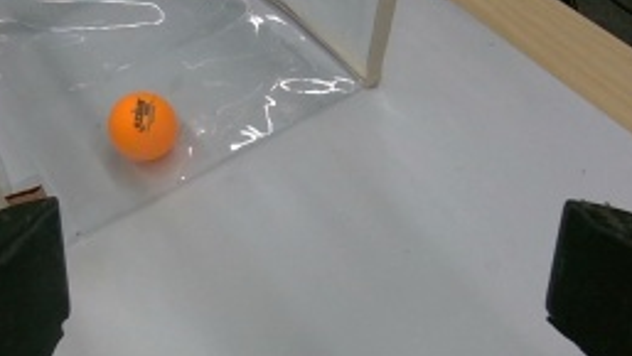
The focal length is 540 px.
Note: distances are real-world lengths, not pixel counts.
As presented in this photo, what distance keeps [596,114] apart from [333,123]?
0.173 meters

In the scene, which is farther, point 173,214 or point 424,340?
point 173,214

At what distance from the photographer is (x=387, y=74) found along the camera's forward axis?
14.75 inches

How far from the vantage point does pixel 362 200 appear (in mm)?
316

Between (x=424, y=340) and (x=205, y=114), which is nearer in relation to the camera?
(x=424, y=340)

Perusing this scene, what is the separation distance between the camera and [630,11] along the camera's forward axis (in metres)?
1.444

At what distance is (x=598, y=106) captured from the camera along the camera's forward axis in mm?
397

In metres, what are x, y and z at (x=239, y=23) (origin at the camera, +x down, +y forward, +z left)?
(-0.114, 0.391, 0.057)

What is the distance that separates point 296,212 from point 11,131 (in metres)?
0.190

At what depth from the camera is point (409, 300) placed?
0.283 m

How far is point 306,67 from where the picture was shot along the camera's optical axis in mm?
372

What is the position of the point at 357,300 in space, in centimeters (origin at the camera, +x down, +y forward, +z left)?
(6.4, 28.1, -2.1)

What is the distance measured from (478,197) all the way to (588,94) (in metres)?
0.147

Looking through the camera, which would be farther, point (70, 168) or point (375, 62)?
point (375, 62)

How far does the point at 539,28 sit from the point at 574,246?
0.399 metres

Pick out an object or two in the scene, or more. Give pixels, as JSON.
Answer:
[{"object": "clear bag", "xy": [111, 42]}]

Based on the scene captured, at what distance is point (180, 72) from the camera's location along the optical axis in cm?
36.0

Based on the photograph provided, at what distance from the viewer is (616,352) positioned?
0.085 metres
